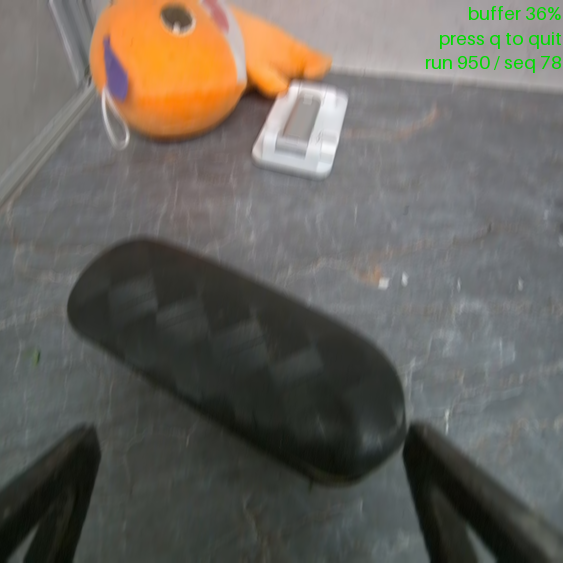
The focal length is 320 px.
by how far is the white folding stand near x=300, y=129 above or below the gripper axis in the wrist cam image Up 0.07m
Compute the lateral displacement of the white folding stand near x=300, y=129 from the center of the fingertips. Right 0.04m
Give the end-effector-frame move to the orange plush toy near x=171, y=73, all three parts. Left 0.05m, up 0.10m and forward 0.17m
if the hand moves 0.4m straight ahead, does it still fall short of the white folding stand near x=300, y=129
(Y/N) N
